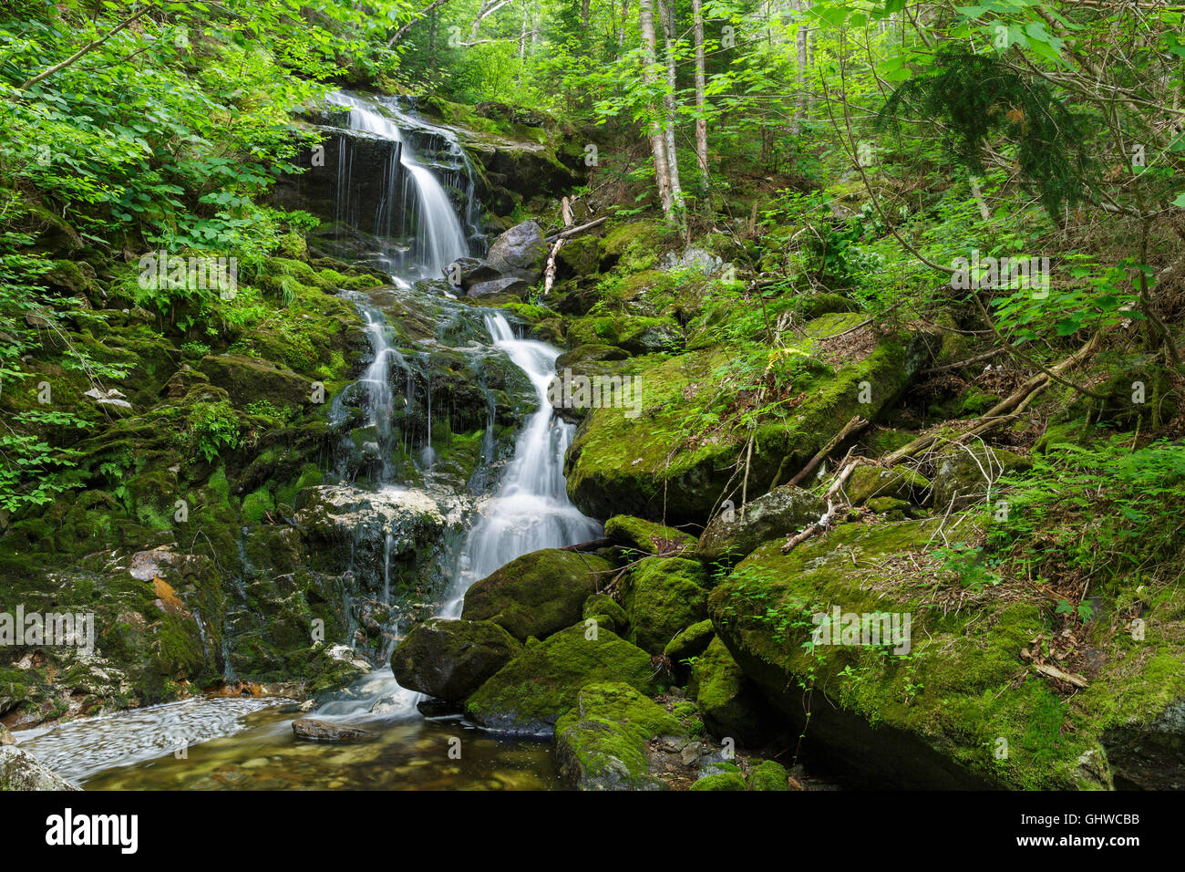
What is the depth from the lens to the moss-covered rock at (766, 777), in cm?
416.8
